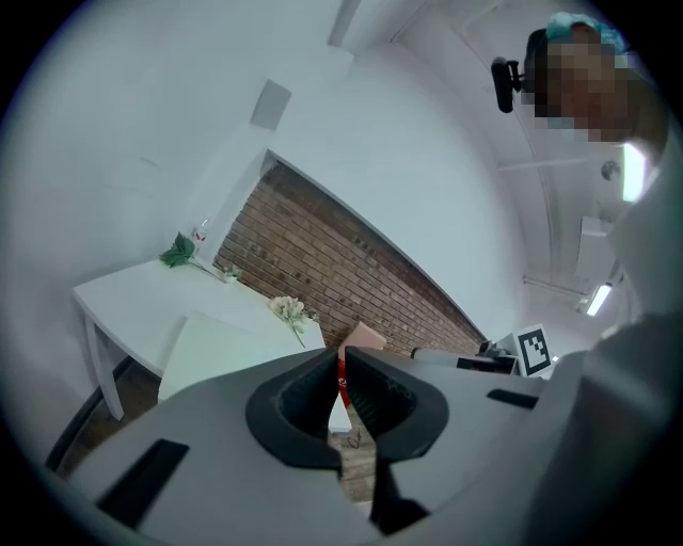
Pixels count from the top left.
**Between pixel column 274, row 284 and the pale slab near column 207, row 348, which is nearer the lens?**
pale slab near column 207, row 348

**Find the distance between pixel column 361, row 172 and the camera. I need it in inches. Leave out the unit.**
33.4

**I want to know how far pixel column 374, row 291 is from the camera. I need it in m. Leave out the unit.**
1.231

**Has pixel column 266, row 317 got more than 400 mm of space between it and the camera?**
Yes.

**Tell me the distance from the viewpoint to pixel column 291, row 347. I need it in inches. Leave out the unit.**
22.6

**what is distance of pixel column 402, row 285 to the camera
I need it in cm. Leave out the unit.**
130.6

